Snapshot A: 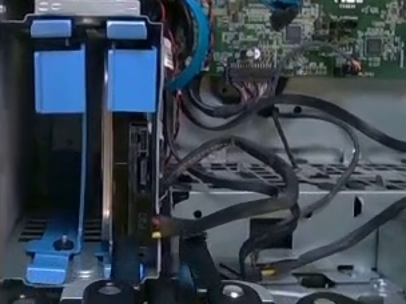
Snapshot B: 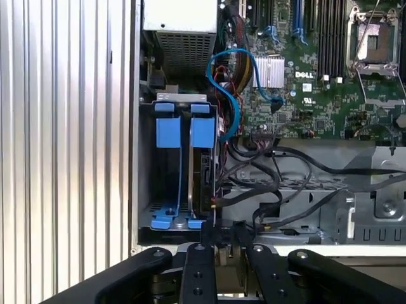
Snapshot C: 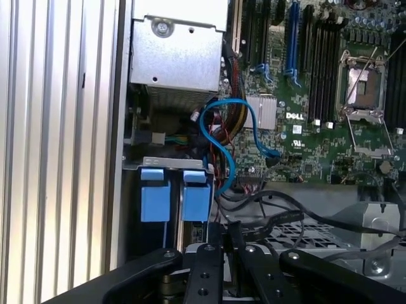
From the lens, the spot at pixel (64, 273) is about 31.7 cm away.
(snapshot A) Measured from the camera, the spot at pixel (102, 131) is 23.0 cm away.
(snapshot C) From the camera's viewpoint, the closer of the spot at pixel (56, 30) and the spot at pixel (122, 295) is the spot at pixel (122, 295).
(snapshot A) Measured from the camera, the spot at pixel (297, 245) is 30.8 cm away.
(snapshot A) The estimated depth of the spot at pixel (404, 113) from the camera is 41.2 cm.
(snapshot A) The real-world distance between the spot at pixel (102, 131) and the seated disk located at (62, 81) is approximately 3.0 cm.
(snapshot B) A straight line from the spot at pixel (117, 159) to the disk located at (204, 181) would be 18.9 cm long.
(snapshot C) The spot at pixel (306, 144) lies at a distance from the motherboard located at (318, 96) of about 6.9 cm.
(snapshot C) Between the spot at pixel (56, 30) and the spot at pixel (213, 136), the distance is 23.3 cm.
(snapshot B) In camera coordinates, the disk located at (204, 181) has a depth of 23.0 cm.
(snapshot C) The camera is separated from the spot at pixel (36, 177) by 30.6 cm.
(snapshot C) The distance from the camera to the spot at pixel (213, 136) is 27.4 cm.
